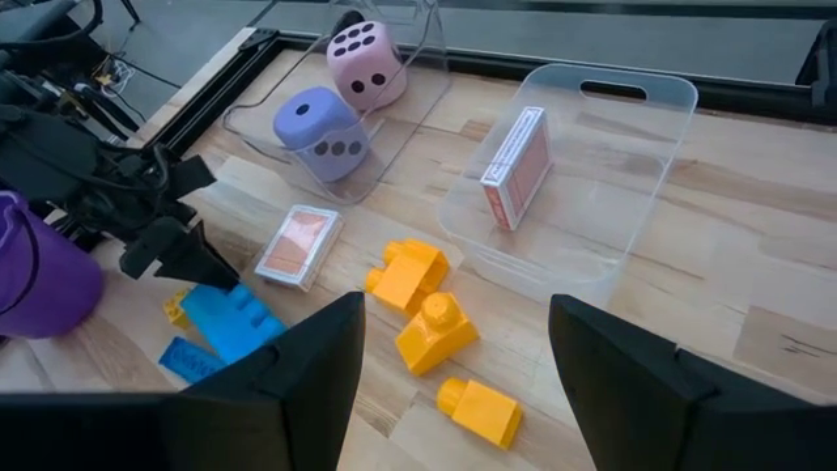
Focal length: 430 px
Quick one: lateral offset from the jaws to the purple die?
Answer:
12.0 centimetres to the left.
Hey, is the red-backed card deck at column 521, row 162 within 40 centimetres of your fingertips right now? Return a boolean.
Answer:
True
how far till the fingertips are even with the purple die
Answer:
37.1 centimetres.
